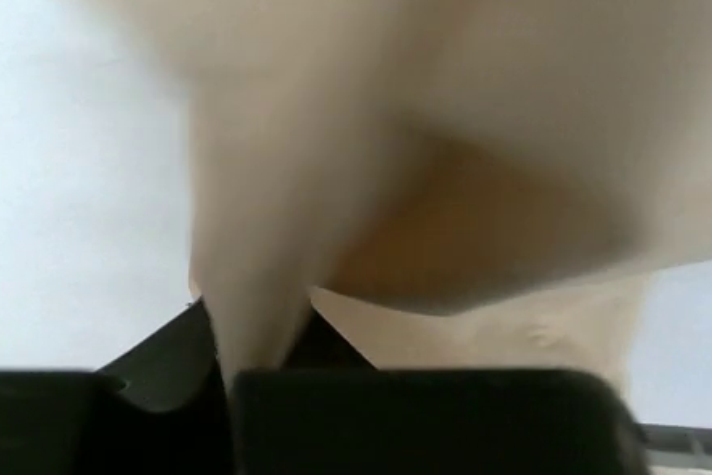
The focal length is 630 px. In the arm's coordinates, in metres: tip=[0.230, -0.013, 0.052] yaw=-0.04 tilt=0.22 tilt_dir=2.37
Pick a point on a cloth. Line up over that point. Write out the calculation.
Cloth: pixel (427, 95)
Going straight down, the gripper lands at: (289, 171)
Error right in the picture ≈ 0.034 m
Error up in the picture ≈ 0.027 m
Picture right, in the arm's axes = (cos(yaw), sin(yaw)) = (cos(-0.04), sin(-0.04)) = (0.999, -0.040)
Picture up, in the arm's axes = (-sin(yaw), cos(yaw)) = (0.040, 0.999)
Move = error right × picture right + error up × picture up = 0.034 × (0.999, -0.040) + 0.027 × (0.040, 0.999) = (0.035, 0.026) m
Target = tip + move = (0.230, -0.013) + (0.035, 0.026) = (0.265, 0.013) m
Length of the move = √(0.035² + 0.026²) = 0.044 m
Lined up to begin with (within 0.02 m)? 0.044 ≥ 0.02, so no
